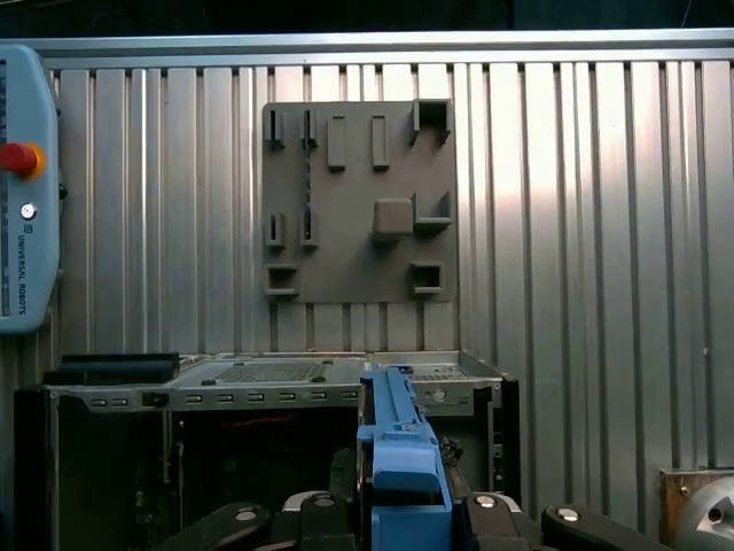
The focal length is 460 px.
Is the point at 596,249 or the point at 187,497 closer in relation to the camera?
the point at 187,497

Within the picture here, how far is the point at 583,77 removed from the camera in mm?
500

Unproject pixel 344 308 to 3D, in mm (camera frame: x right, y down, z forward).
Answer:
(-24, 30, 493)

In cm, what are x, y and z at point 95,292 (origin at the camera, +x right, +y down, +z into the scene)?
(-29.7, 1.3, 49.3)

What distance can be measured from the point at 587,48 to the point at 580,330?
314 mm

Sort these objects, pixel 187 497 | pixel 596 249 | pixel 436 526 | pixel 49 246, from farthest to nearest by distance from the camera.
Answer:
1. pixel 596 249
2. pixel 49 246
3. pixel 187 497
4. pixel 436 526

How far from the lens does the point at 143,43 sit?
0.496m

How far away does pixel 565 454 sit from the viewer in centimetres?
48.8

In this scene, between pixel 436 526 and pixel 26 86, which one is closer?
pixel 436 526

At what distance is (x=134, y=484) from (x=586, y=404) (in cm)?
48.7

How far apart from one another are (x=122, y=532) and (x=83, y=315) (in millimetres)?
227

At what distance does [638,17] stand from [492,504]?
1.622 m

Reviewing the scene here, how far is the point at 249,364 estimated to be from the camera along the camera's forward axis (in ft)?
1.347

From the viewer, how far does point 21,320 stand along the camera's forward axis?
45.0 cm

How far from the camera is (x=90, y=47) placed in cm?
49.5

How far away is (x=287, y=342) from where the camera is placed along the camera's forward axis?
0.490 metres

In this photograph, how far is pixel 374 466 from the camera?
0.395 feet

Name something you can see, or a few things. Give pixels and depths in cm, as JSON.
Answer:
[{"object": "teach pendant", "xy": [23, 194], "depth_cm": 45.1}]
